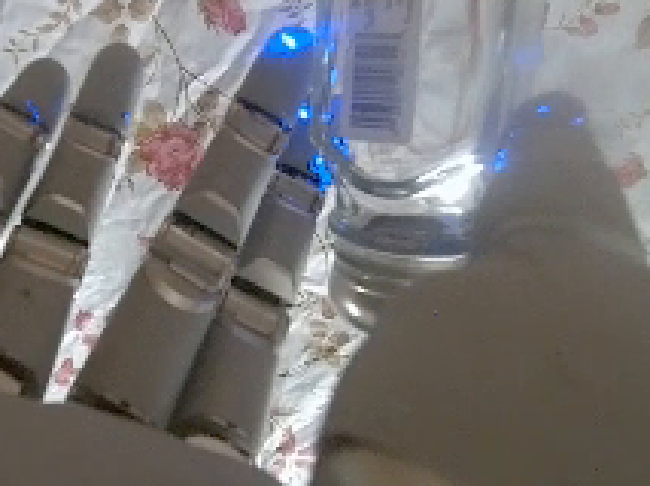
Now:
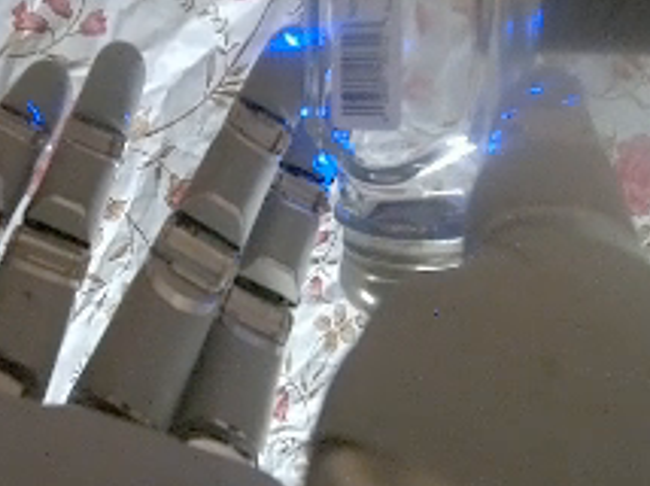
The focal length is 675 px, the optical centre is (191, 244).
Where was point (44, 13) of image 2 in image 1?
out of view
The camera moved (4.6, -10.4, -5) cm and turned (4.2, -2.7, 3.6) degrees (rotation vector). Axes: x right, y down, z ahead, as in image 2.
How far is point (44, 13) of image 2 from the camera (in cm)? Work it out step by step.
Same point in image 1: out of view, so can't triangulate
Depth by eye ≈ 54.7 cm
